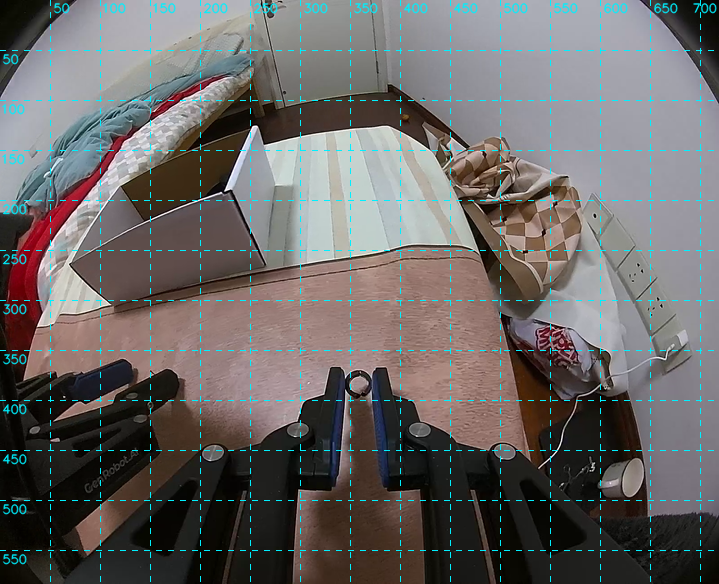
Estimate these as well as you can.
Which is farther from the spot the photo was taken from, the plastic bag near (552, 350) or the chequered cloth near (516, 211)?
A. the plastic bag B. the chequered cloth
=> B
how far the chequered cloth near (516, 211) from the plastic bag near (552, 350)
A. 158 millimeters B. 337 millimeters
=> B
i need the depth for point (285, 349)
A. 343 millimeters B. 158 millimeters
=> B
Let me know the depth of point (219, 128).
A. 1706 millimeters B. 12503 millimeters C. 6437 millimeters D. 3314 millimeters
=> A
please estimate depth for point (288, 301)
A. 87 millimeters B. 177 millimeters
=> B
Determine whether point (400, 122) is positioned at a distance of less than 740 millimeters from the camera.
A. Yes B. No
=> B
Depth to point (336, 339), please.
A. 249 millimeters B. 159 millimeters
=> B
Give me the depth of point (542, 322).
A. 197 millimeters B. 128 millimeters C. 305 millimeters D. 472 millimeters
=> D
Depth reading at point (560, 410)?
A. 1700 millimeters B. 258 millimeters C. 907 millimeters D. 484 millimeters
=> D
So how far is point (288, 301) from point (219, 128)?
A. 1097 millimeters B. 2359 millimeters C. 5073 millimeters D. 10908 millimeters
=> B
